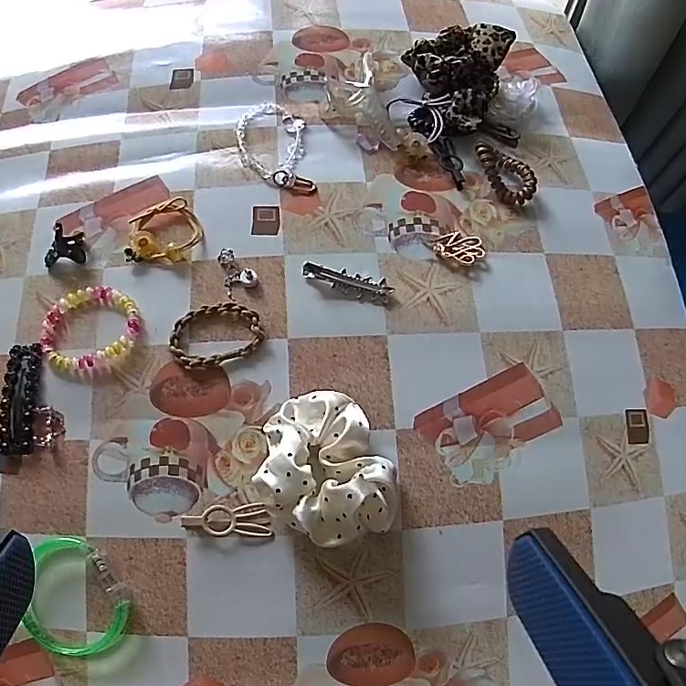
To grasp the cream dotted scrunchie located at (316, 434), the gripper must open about 7 centimeters.
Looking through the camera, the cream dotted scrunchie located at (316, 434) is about 32 centimeters away.
